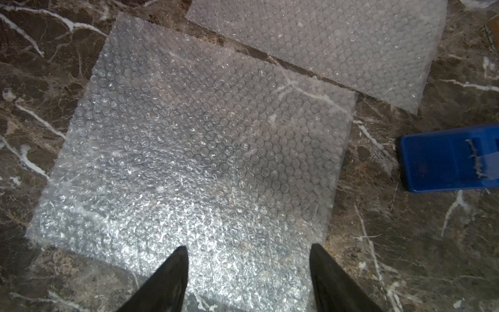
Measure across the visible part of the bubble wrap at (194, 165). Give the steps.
Actual size ≈ 31.0 cm
Opposite edges: (70, 124), (330, 210)
Size in the image = √((330 - 70)² + (210 - 124)²) = 274 px
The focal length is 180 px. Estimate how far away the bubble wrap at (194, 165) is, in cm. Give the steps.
Depth = focal length × actual size / size in the image = 180 × 31.0 / 274 = 20.4 cm
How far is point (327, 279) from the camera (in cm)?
7.4
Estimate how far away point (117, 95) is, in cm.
20.4
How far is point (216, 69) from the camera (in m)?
0.212
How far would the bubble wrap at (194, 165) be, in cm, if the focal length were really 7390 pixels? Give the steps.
Depth = focal length × actual size / size in the image = 7390 × 31.0 / 274 = 836.1 cm
